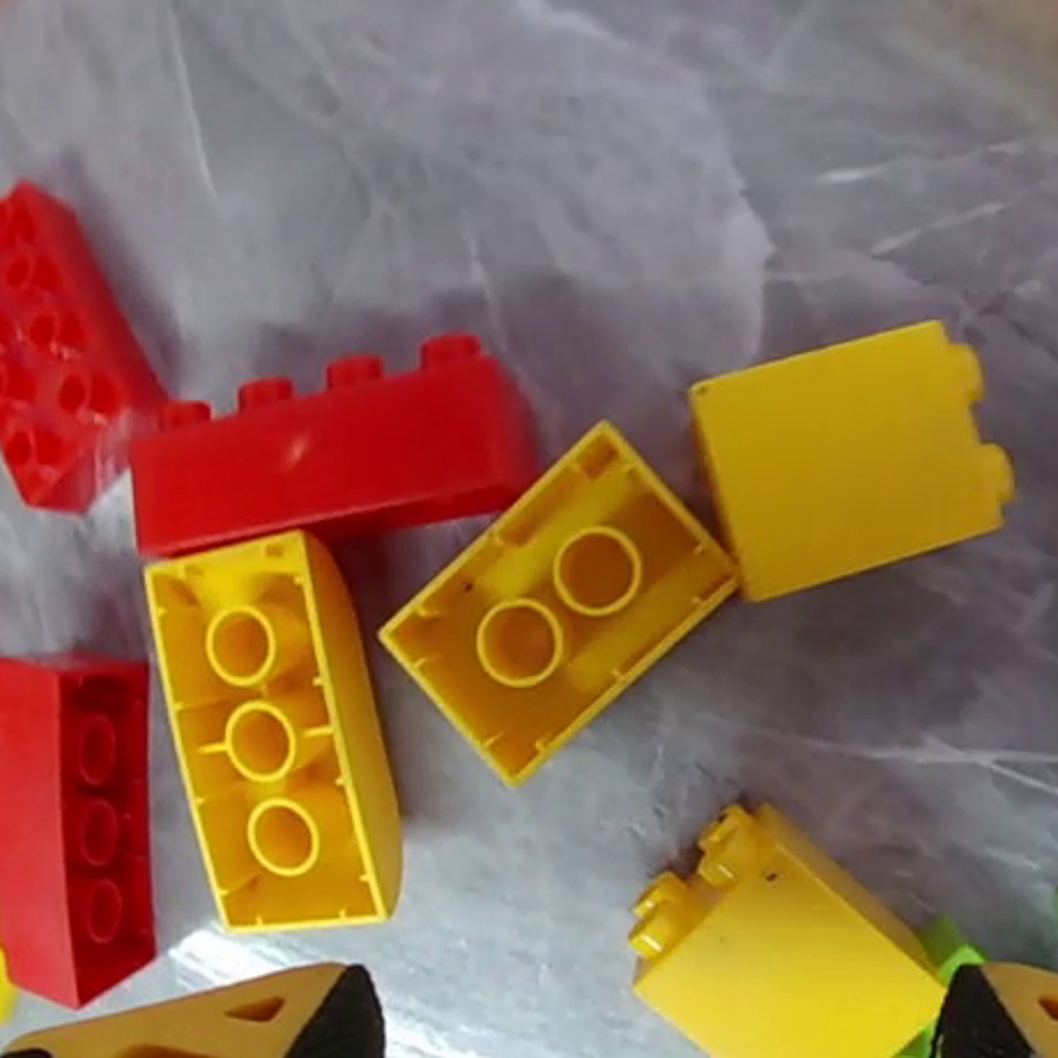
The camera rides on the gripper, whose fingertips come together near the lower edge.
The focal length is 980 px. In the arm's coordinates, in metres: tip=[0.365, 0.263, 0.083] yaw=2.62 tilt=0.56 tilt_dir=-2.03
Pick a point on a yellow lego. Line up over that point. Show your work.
Yellow lego: pixel (783, 964)
Going straight down, the gripper lands at: (685, 889)
Gap right in the picture: about 0.014 m
Gap up in the picture: about -0.010 m
Picture right, in the arm's axes = (cos(yaw), sin(yaw)) = (cos(2.62), sin(2.62)) = (-0.867, 0.498)
Picture up, in the arm's axes = (-sin(yaw), cos(yaw)) = (-0.498, -0.867)
Move = gap right * picture right + gap up * picture up = 0.014 * (-0.867, 0.498) + (-0.010) * (-0.498, -0.867) = (-0.007, 0.016) m
Target = tip + move = (0.365, 0.263) + (-0.007, 0.016) = (0.358, 0.279) m
Length of the move = sqrt((-0.007)^2 + 0.016^2) = 0.017 m
Lined up before moving (within 0.02 m)? 0.017 < 0.02, so yes
